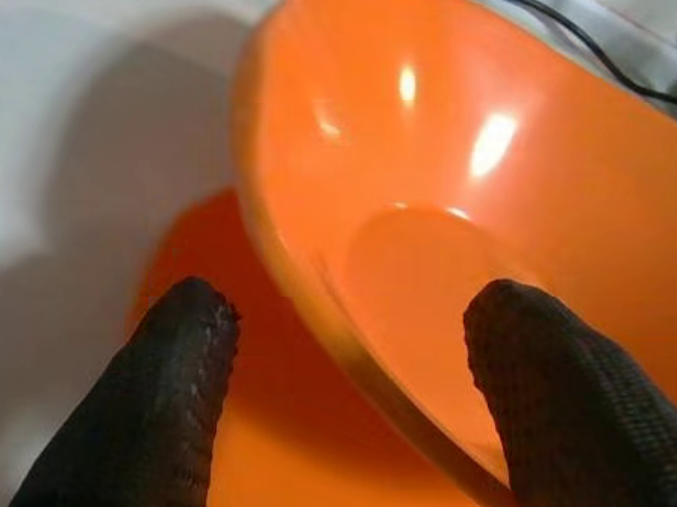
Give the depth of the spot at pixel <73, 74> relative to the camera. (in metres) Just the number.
0.206
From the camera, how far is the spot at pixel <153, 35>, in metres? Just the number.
0.242
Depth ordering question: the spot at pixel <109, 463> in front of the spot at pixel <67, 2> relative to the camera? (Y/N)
Y
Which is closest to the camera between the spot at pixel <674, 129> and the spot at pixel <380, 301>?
spot at pixel <380, 301>
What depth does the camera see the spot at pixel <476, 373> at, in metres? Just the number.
0.101
